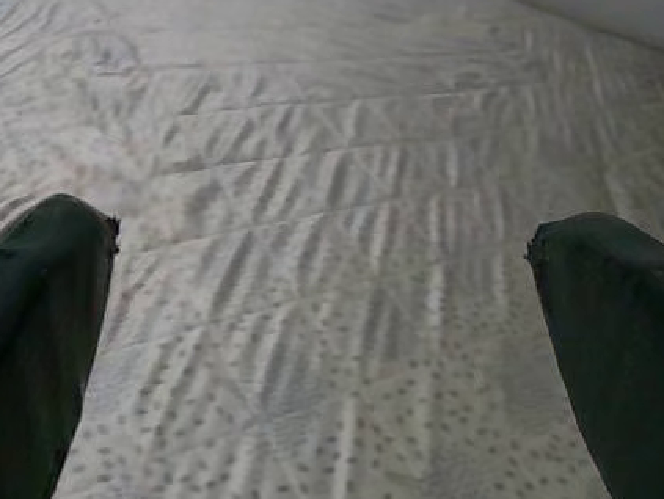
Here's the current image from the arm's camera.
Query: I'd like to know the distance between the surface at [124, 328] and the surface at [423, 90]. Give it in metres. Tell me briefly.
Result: Approximately 0.592 m.
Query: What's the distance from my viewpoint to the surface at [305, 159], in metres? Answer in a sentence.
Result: I'd say 0.737 m.
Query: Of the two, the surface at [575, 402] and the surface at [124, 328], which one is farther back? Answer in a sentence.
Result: The surface at [124, 328] is deeper.
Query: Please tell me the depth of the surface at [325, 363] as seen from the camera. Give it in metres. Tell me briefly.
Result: 0.558 m, roughly.
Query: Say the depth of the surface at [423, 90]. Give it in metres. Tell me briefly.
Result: Maybe 0.932 m.
